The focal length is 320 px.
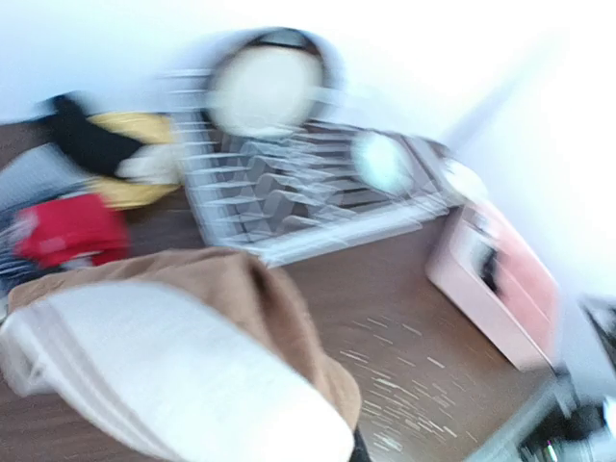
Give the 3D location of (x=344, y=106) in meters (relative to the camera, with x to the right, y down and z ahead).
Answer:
(0.060, -0.296, 0.674)

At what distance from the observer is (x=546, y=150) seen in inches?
25.24

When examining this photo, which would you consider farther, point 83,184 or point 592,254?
point 592,254

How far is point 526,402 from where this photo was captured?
50.8 cm

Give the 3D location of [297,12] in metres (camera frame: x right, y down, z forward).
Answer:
(-0.032, -0.375, 0.442)

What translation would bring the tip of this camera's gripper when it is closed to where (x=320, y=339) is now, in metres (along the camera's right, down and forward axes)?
(0.004, 0.080, 0.325)

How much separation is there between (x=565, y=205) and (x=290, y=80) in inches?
26.91

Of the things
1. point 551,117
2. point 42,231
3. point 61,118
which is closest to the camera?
point 42,231

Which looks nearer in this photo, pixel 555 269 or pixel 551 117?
pixel 551 117

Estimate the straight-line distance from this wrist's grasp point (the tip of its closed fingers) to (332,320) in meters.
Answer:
0.35

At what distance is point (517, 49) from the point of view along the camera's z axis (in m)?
0.66

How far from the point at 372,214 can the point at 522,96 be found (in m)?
0.54

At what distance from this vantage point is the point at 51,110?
1.140ft

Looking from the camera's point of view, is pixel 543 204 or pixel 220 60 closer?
pixel 220 60

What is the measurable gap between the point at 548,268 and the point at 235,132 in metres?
0.78

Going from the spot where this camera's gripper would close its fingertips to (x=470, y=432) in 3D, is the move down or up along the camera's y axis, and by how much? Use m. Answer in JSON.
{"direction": "down", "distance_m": 0.265}

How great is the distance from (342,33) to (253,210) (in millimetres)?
363

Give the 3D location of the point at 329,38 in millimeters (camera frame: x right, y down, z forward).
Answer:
(23, -367, 511)

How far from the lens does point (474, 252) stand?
581mm

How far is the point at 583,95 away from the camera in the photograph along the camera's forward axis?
0.53 meters

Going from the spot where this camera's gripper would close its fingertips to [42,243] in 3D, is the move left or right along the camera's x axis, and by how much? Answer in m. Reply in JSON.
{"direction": "left", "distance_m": 0.272}

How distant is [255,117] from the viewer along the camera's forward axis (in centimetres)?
48.9

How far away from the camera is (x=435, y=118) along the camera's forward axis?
0.83m

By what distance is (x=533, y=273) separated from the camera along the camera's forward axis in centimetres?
61.8

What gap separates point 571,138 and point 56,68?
103.3 centimetres

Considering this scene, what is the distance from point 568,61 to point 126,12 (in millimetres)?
911

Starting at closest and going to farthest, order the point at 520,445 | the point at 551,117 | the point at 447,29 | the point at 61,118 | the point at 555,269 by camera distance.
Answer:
the point at 61,118, the point at 520,445, the point at 447,29, the point at 551,117, the point at 555,269
